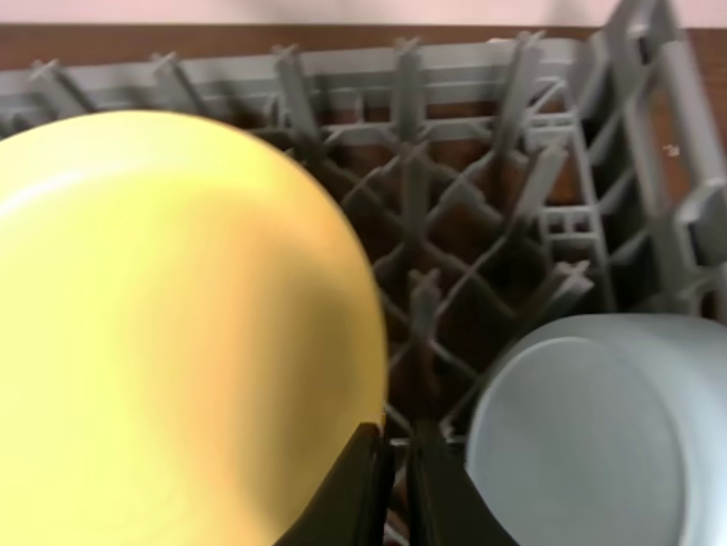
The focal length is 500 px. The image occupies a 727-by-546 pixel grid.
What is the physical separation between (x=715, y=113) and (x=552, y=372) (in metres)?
0.245

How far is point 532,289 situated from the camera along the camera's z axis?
26.0cm

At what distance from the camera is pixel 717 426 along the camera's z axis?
119 mm

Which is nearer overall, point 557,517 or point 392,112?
point 557,517

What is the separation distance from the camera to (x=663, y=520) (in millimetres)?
118

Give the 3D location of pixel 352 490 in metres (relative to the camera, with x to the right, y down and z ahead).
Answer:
(-0.001, 0.029, 0.066)

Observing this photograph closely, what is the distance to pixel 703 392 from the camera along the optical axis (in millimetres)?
125

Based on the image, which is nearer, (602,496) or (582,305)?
(602,496)

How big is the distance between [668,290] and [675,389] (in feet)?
0.291

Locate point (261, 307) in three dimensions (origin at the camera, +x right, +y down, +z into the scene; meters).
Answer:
(-0.036, 0.012, 0.179)

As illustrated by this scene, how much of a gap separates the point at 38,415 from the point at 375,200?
177 millimetres

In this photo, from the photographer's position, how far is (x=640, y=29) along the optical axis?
0.217m

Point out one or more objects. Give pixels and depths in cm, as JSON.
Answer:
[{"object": "plate", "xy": [128, 334], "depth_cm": 18.4}, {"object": "blue bowl", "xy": [660, 443], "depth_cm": 12.4}]

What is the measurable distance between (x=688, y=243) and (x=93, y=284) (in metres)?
0.229

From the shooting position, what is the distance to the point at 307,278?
0.178 meters

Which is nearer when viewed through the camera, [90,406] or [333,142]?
[90,406]

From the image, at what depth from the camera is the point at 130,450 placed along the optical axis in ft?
0.574

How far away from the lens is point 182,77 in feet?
0.732
